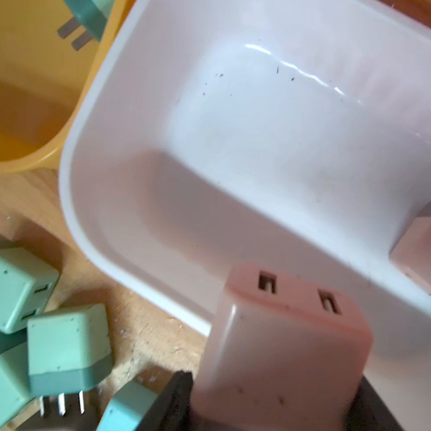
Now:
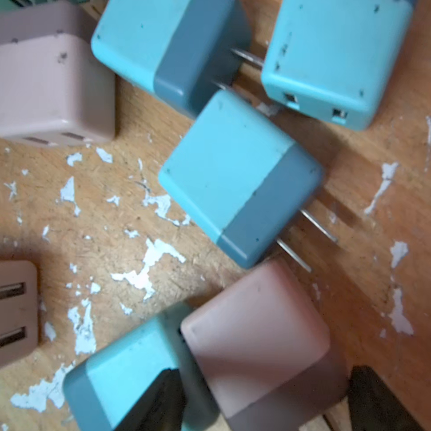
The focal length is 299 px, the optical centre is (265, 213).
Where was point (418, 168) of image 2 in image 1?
out of view
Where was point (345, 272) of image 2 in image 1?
out of view
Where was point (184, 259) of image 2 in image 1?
out of view
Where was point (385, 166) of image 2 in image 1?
out of view
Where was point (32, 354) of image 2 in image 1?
out of view
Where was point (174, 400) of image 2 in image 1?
on the gripper
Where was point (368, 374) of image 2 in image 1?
on the gripper
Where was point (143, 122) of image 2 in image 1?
out of view
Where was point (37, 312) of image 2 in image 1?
out of view
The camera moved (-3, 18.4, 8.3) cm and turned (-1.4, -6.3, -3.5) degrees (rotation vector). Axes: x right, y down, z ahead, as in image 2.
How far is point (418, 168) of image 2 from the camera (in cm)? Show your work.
In image 1: out of view, so can't triangulate
Depth by eye: about 11.2 cm
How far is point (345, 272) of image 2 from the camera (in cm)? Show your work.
In image 1: out of view, so can't triangulate
Depth by eye: about 11.6 cm
